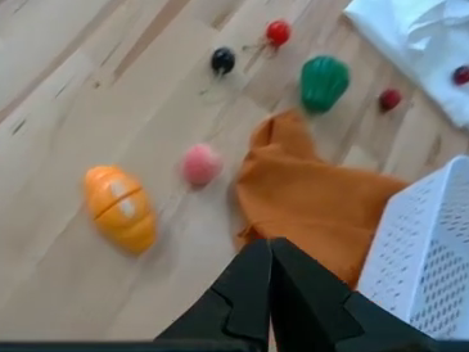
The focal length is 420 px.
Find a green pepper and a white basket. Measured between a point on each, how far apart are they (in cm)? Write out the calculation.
Green pepper: at (325, 72), depth ≈ 40.4 cm
White basket: at (464, 272), depth ≈ 42.7 cm
Gap in the image plane ≈ 24.9 cm
Depth gap = 42.7 - 40.4 = 2.3 cm
Total distance = √(gap in the image plane² + depth gap²) = √(24.9² + 2.3²) = 25.0 cm
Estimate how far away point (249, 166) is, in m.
0.360
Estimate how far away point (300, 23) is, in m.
0.466
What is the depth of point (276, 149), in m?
0.375
